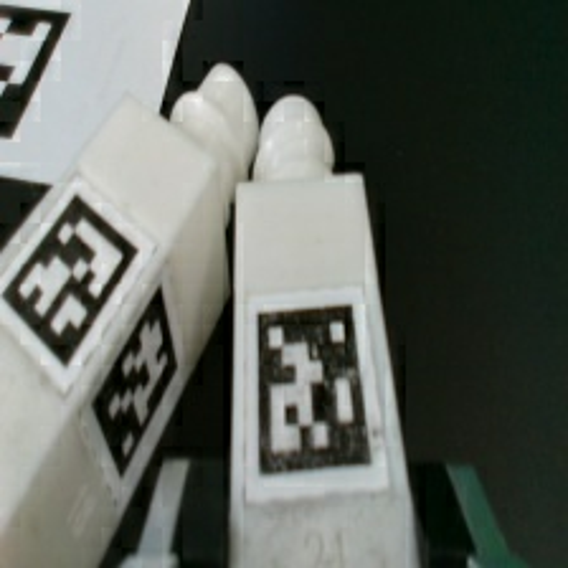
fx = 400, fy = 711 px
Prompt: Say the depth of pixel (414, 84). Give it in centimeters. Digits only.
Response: 15.0

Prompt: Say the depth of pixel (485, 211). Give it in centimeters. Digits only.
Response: 12.6

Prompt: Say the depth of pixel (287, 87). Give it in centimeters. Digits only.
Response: 14.6

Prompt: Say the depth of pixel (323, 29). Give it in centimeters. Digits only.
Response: 16.2

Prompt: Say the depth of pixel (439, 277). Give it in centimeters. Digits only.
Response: 11.6

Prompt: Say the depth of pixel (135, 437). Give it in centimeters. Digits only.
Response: 8.2

